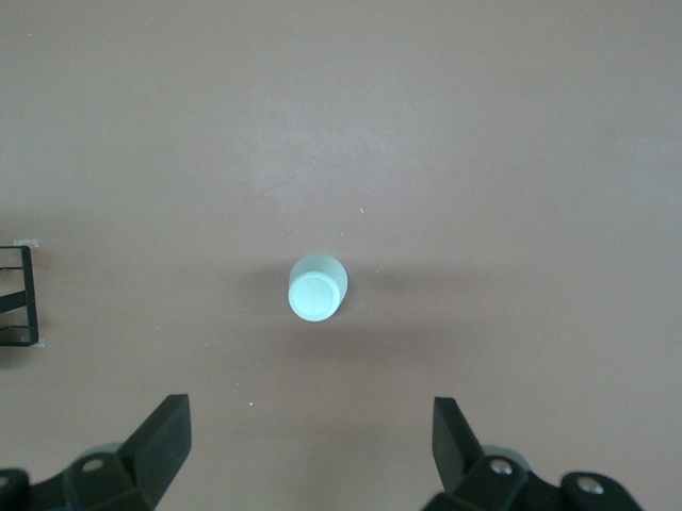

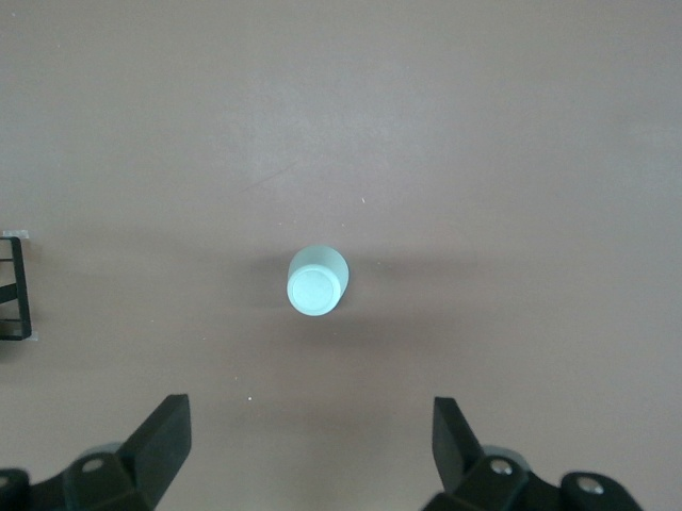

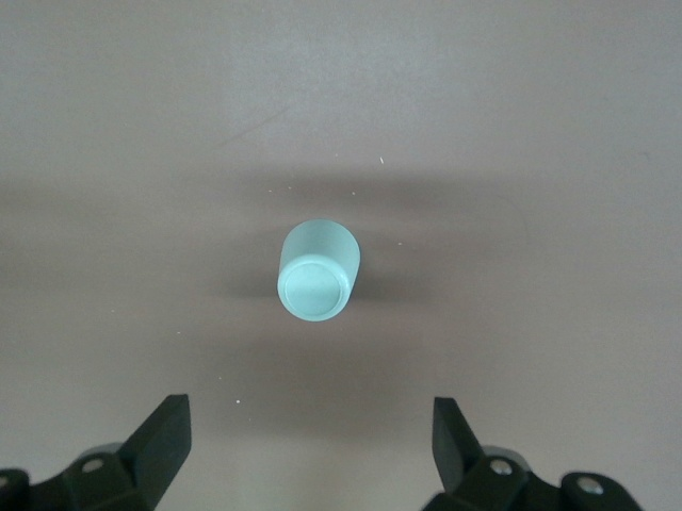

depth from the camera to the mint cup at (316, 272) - 0.315 m
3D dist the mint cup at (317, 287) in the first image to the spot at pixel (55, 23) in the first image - 0.448 m
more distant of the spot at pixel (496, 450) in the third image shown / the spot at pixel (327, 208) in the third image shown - the spot at pixel (496, 450) in the third image shown
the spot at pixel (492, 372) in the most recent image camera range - 0.435 m
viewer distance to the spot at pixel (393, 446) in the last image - 0.467 m
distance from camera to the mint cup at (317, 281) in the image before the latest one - 0.434 m
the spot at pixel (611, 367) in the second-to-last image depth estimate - 0.536 m
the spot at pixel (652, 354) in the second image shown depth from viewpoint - 0.533 m
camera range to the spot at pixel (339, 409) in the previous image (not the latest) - 0.548 m
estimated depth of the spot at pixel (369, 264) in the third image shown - 0.400 m
